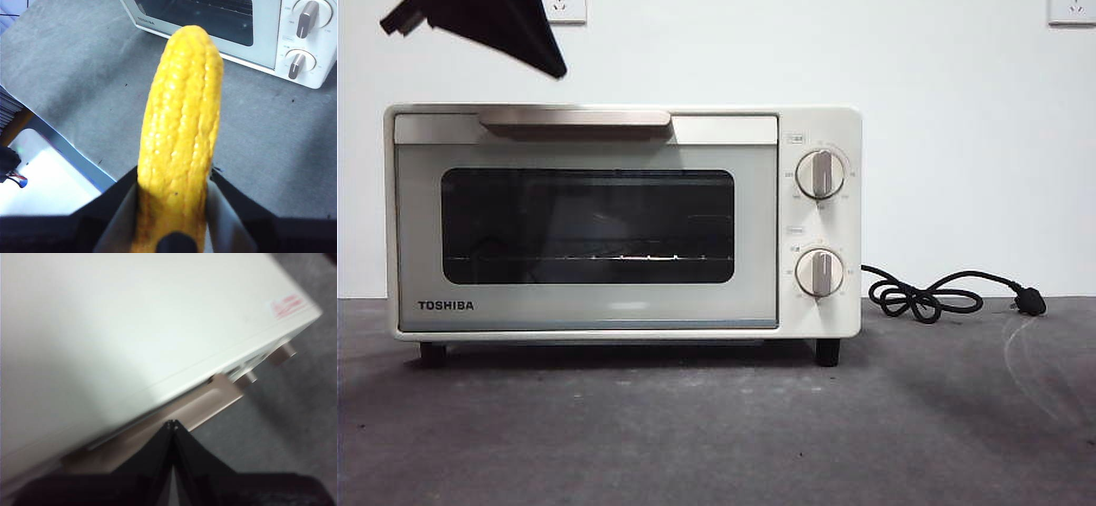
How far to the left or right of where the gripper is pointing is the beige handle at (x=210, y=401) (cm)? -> Close to 2.8 cm right.
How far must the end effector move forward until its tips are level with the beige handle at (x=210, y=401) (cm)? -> Approximately 5.6 cm.
